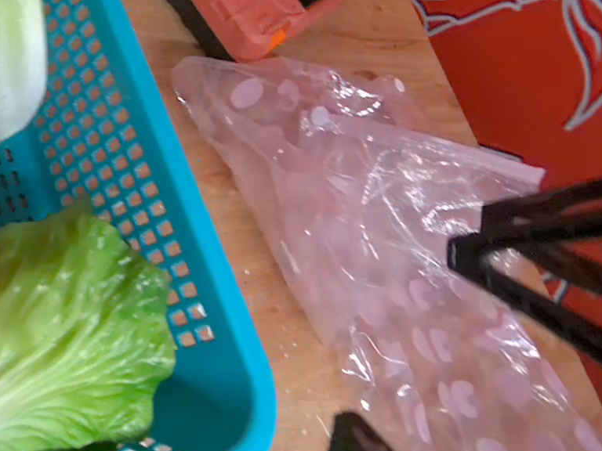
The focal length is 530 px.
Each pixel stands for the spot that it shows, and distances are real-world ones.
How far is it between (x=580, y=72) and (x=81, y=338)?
709 mm

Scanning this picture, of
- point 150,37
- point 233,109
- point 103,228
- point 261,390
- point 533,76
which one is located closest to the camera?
point 103,228

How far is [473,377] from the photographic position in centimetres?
54.9

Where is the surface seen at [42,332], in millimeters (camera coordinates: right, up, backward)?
(-101, -42, -198)

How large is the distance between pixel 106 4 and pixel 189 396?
19.9 centimetres

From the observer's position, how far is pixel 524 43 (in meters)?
0.776

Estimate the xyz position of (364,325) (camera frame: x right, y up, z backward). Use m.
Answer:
(0.042, -0.072, -0.476)

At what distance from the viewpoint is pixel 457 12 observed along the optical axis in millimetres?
817

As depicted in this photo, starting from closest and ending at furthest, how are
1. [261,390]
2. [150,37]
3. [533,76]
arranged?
1. [261,390]
2. [150,37]
3. [533,76]

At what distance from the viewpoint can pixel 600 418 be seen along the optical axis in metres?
0.710

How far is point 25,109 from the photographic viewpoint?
25.7 cm

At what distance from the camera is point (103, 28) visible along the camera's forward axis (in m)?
0.264

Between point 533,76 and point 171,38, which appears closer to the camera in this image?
point 171,38

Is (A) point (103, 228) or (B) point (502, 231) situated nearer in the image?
(A) point (103, 228)

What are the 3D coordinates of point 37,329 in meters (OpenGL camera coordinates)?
(-0.103, -0.040, -0.196)

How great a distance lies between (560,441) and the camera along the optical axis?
0.596m

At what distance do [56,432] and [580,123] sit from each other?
71.4 cm

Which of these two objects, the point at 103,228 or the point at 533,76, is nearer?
the point at 103,228

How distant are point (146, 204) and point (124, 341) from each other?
7.6cm

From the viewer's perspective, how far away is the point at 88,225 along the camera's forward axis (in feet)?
0.684

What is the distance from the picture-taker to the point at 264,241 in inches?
17.44

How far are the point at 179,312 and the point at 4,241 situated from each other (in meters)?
0.105

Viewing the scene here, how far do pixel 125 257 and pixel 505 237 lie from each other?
0.165 metres
